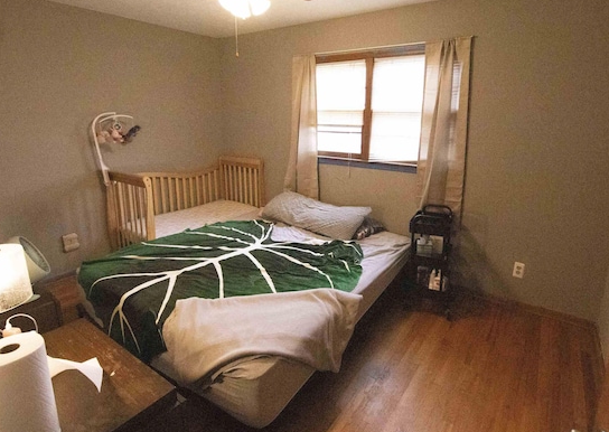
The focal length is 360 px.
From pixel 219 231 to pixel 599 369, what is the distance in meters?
2.66

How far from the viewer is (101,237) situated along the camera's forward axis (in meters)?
3.36

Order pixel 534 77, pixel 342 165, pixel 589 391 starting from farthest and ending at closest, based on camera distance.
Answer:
pixel 342 165 > pixel 534 77 > pixel 589 391

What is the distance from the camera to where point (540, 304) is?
2.73 meters

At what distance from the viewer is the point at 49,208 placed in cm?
296

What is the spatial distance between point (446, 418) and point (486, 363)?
1.90 feet

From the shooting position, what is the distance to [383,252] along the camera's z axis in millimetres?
2780

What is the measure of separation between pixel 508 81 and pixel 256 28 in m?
2.33

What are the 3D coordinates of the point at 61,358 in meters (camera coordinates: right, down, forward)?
(-0.83, 0.48, 1.20)

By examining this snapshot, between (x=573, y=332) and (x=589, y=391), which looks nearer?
(x=589, y=391)

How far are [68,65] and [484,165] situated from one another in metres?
3.37

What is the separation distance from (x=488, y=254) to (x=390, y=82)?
1595mm

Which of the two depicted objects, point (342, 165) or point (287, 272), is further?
point (342, 165)

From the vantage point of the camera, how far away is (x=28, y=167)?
9.17 ft

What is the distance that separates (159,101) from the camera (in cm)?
359

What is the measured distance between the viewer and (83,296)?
7.20 ft

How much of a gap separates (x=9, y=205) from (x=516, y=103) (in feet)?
12.5

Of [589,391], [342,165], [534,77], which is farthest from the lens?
[342,165]

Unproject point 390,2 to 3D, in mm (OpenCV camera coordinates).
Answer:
(641, -1605, 2778)

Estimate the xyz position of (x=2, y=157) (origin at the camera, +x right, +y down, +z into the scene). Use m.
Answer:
(-2.27, -0.44, 2.65)

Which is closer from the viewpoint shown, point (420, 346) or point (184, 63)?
point (420, 346)

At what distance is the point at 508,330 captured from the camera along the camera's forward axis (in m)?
2.55

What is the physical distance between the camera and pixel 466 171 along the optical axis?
2.84 meters
